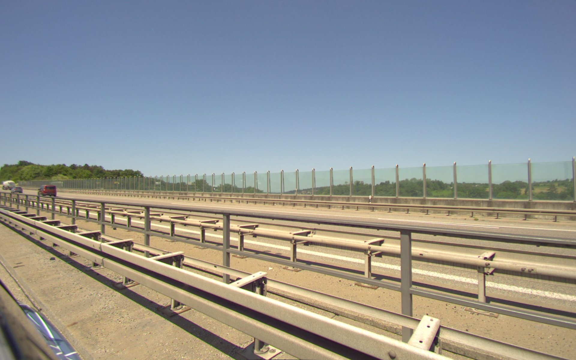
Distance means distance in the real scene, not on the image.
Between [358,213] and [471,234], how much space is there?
38.8 ft

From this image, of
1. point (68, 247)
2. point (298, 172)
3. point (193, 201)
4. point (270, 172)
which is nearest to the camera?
point (68, 247)

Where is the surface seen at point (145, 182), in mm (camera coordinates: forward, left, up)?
(52091, 23946, -526)

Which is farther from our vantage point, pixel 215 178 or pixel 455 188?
pixel 215 178

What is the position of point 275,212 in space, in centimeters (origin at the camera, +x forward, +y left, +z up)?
(2362, 62, -256)

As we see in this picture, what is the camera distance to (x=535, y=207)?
57.9 feet

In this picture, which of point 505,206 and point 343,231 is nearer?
point 343,231

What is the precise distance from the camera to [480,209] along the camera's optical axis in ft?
60.5

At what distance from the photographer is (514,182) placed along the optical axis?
18445 mm

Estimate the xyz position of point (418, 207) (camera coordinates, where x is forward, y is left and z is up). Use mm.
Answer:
(20819, -9366, -1903)

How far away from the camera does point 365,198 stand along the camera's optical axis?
2468cm

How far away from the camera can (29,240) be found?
788 centimetres

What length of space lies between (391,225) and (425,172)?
9.58 meters

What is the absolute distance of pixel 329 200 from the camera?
27.0m

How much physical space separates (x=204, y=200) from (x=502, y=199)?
32.0 metres

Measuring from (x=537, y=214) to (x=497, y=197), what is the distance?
2.48 m

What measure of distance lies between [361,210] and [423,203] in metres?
4.88

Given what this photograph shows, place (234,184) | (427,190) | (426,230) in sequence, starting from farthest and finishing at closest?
1. (234,184)
2. (427,190)
3. (426,230)

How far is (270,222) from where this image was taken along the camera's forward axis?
14.8m

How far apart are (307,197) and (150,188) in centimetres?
3318

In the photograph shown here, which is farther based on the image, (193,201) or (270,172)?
(193,201)

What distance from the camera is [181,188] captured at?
44100 mm

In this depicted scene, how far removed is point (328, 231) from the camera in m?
11.3
